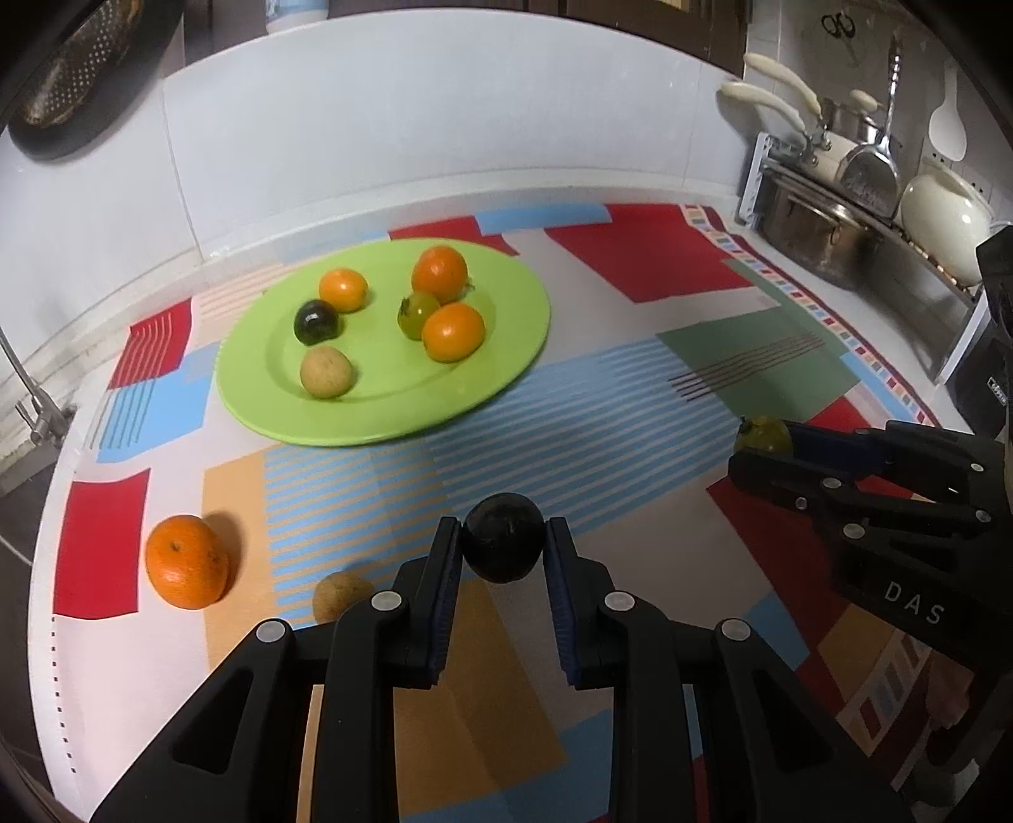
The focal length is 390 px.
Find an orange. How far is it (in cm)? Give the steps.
Position in the image: (455, 330)
Edges: (424, 346), (482, 317)
Apparent span = √((482 − 424)² + (346 − 317)²) = 65 px
True span ≈ 3.5 cm
Distance = focal length × true span ÷ apparent span = 390 × 3.5 ÷ 65 = 21.0 cm
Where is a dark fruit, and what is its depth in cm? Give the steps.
Position in the image: (504, 530)
Edges: (469, 563), (539, 511)
Apparent span = √((539 − 469)² + (563 − 511)²) = 87 px
True span ≈ 2.5 cm
Distance = focal length × true span ÷ apparent span = 390 × 2.5 ÷ 87 = 11.2 cm
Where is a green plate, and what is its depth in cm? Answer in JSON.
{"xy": [402, 392], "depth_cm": 19.1}
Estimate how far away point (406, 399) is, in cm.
18.5
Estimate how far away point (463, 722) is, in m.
0.105
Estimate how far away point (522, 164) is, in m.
0.337
